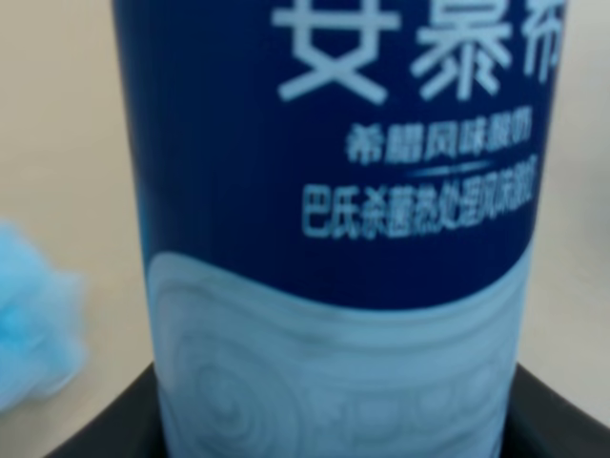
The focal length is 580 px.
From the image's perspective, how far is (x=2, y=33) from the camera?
436mm

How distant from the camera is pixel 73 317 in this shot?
1.234 feet

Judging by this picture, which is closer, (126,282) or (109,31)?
(126,282)

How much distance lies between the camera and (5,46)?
0.43 metres

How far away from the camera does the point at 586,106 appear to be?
1.378ft

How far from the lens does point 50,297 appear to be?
361mm

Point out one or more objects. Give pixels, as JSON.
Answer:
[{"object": "bottle", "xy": [334, 239]}]

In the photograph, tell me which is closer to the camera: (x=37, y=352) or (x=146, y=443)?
(x=146, y=443)

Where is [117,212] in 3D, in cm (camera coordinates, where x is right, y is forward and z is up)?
(-12.9, 39.6, 1.2)

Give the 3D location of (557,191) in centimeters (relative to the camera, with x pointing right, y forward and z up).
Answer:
(17.1, 40.1, 2.7)

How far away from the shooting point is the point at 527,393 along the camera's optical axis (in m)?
0.08

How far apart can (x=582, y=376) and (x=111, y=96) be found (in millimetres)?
368

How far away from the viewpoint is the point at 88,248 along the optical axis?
1.276ft

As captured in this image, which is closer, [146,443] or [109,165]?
[146,443]

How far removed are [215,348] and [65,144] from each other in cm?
38.3

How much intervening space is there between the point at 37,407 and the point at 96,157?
167 millimetres

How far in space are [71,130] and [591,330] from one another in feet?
1.23

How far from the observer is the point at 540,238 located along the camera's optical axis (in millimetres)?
392
